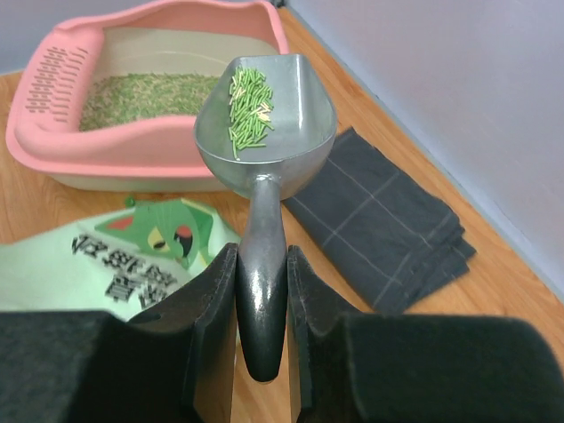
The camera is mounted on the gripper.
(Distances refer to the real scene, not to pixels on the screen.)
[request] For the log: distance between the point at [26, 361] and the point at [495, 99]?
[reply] 57.5 cm
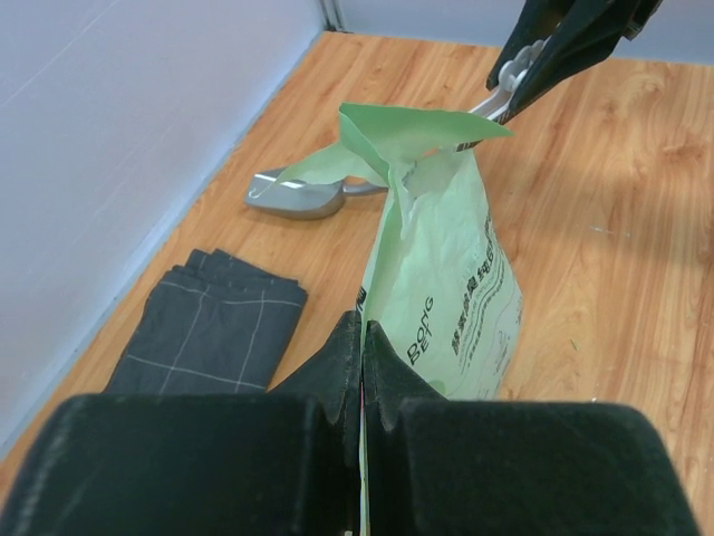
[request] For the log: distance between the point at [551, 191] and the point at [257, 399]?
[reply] 54.4 cm
